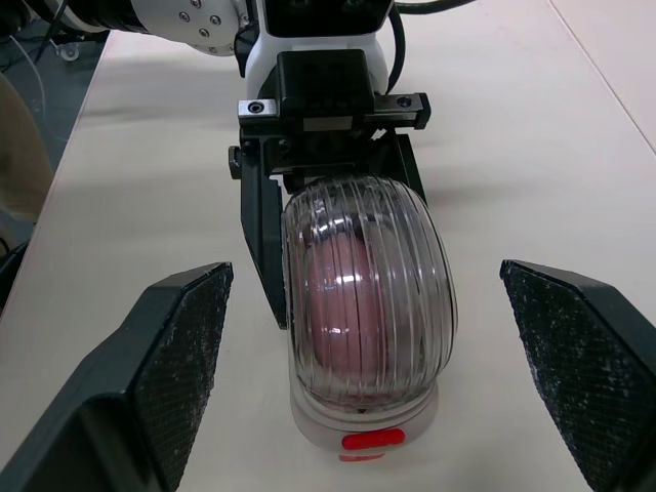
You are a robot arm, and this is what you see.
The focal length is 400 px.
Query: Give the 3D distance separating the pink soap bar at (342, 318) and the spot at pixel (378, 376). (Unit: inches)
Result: 0.8
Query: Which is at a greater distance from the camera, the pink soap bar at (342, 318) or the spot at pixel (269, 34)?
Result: spot at pixel (269, 34)
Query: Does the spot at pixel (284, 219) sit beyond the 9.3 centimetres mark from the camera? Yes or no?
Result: Yes
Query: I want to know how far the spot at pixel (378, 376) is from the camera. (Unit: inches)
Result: 4.3
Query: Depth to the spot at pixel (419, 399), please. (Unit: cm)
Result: 12.2
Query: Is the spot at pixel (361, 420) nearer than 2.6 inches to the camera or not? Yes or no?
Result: No
